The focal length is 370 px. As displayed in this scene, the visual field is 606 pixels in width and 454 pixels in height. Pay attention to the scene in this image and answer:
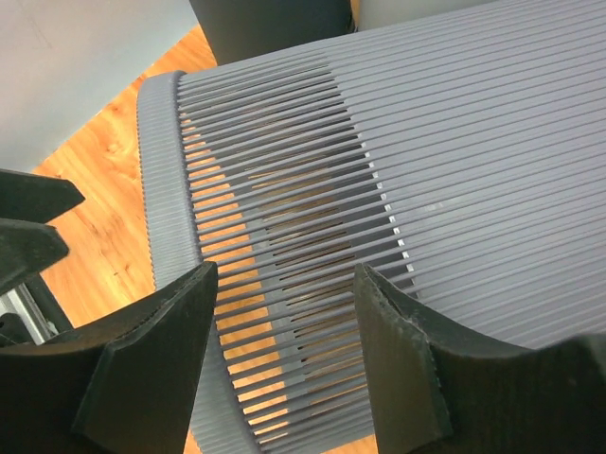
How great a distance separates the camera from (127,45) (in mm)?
522

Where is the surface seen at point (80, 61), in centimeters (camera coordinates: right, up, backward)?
(-30.0, 22.2, -49.6)

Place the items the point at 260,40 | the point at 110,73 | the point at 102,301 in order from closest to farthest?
1. the point at 260,40
2. the point at 102,301
3. the point at 110,73

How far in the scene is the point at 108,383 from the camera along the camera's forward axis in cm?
6.7

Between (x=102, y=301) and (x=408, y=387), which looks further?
(x=102, y=301)

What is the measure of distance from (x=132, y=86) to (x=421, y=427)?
566 mm

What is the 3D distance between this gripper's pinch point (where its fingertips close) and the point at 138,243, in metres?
0.34

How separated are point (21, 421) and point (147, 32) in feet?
1.96

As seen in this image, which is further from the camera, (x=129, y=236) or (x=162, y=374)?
(x=129, y=236)

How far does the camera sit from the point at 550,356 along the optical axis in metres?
0.04

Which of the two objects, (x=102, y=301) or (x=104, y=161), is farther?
(x=104, y=161)

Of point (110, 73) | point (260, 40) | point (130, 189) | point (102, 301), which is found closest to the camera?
point (260, 40)

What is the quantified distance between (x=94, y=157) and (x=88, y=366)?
0.50m

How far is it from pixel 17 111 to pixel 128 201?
0.681 feet

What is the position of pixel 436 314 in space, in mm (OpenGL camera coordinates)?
(35, -23, -94)

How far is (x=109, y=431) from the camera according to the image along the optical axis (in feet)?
0.23

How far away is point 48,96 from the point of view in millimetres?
497

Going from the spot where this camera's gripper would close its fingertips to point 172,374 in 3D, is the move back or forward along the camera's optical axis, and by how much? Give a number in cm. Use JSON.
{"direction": "back", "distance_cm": 4.9}

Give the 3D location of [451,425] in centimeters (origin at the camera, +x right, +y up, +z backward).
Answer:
(2.5, -3.4, -6.1)

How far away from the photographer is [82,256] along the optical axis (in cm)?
44.1

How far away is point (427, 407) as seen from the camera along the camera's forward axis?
0.07 m

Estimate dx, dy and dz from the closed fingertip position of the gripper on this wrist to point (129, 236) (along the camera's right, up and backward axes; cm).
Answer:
(-19.7, 0.5, -28.8)

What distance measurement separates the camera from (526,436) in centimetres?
4.4

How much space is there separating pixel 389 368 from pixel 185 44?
21.61 inches

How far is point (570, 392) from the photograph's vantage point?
0.121 ft

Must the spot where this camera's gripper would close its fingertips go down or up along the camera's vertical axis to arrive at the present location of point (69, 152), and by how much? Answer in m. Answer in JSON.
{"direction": "up", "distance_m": 0.118}
